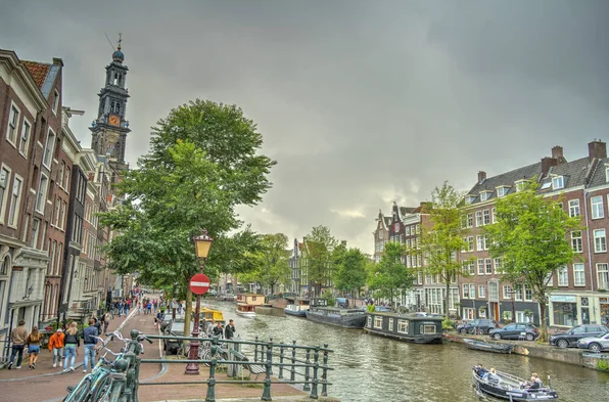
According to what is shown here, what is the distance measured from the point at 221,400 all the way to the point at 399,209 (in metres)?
72.0

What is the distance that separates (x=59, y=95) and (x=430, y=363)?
29.8 m

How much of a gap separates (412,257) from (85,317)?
50.2 metres

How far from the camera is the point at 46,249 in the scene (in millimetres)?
30792

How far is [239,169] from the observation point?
29754 millimetres

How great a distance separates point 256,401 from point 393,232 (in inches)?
2847

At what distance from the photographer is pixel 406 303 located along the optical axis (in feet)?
248

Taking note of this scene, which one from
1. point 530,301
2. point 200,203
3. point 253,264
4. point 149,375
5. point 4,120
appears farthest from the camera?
point 530,301

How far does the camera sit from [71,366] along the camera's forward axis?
55.4ft

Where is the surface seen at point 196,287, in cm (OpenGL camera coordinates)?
(-355, -286, -1489)

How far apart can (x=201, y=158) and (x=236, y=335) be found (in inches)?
1038

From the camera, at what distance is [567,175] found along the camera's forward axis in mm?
48562

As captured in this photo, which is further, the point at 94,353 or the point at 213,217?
the point at 213,217

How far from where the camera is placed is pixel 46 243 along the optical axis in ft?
100

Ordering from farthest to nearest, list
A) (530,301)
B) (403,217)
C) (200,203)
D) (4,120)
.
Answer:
1. (403,217)
2. (530,301)
3. (200,203)
4. (4,120)

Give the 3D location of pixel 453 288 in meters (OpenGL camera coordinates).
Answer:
(20.82, -12.31, -63.40)

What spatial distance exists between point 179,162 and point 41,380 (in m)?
12.5

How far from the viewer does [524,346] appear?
3436 centimetres

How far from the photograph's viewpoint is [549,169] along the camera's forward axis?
53.1 metres

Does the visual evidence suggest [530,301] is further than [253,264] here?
Yes

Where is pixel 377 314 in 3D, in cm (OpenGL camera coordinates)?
(840, -1305, -5206)

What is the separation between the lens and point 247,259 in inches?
1161

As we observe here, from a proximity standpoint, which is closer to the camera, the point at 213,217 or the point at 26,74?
the point at 26,74
